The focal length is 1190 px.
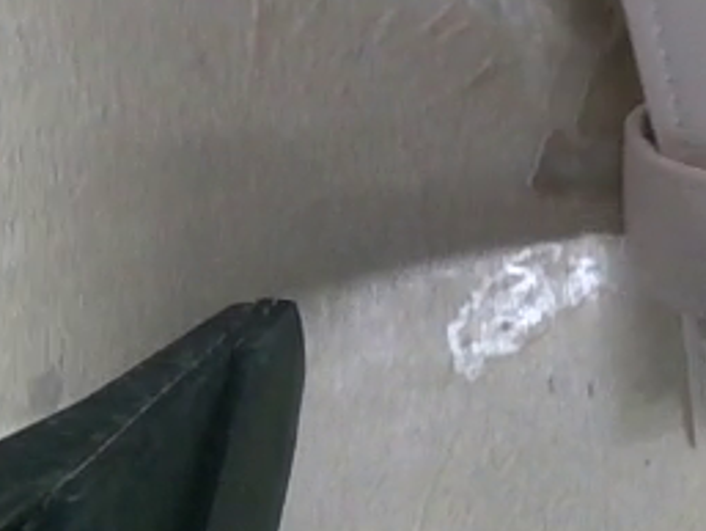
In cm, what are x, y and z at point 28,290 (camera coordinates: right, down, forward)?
(-3.8, 0.2, 15.2)

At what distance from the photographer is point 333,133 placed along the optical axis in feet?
0.497

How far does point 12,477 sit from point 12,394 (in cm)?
6.3

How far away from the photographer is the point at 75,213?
14.9cm

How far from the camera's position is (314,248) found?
0.157m

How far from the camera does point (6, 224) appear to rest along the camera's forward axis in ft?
0.485

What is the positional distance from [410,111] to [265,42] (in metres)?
0.021

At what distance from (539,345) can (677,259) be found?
0.105 ft

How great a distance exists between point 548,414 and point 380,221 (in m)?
0.042

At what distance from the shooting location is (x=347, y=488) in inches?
6.85

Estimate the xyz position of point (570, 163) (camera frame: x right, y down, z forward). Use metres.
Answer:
(0.030, -0.014, 0.160)

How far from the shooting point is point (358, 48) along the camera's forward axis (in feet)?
0.484

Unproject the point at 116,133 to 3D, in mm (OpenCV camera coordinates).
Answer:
(-27, -16, 146)

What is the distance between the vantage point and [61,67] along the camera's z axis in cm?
14.1

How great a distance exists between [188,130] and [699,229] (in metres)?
0.063

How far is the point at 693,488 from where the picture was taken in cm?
18.9

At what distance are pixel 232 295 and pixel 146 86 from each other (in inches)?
1.17

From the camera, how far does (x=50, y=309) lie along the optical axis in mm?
153
